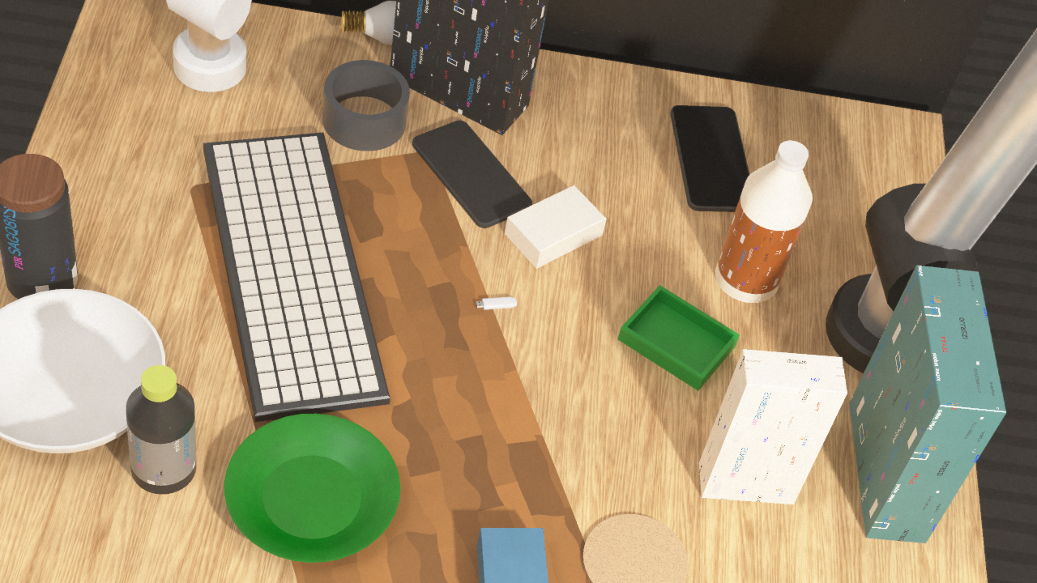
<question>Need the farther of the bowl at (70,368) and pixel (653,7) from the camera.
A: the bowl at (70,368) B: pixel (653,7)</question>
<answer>B</answer>
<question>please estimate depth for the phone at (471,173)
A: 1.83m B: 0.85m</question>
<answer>A</answer>
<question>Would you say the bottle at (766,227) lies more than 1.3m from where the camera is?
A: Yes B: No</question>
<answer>A</answer>
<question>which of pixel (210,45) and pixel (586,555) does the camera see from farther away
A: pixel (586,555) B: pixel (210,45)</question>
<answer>B</answer>
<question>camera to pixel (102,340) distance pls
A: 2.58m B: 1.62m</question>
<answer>B</answer>
